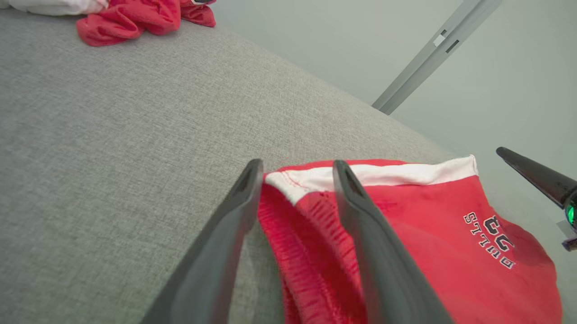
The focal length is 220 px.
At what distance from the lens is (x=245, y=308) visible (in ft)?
0.336

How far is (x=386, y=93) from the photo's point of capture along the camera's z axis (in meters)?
0.632

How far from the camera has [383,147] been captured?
25.7 cm

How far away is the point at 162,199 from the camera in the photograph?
115 mm

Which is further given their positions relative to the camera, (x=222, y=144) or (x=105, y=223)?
(x=222, y=144)

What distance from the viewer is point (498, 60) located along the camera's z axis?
0.532 metres

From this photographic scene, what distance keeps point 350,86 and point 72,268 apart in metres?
0.653

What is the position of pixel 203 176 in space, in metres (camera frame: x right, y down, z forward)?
(-0.052, 0.014, 0.134)

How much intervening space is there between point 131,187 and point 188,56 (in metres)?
0.146

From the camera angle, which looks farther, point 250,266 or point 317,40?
point 317,40

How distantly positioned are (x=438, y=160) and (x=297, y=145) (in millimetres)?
248

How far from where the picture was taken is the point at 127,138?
0.127 metres

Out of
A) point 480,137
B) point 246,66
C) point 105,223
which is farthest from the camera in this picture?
point 480,137

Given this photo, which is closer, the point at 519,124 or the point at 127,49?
the point at 127,49

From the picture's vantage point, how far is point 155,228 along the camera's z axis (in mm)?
106

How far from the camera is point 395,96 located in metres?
0.639

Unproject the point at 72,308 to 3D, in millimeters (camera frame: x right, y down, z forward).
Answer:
(-83, 60, 78)

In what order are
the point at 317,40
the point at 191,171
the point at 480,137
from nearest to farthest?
1. the point at 191,171
2. the point at 317,40
3. the point at 480,137

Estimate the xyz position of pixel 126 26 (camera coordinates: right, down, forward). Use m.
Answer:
(-0.134, -0.107, 0.176)

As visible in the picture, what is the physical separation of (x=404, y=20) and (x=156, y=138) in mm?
596

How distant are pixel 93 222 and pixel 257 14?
0.578m

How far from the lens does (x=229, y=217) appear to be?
7.2cm
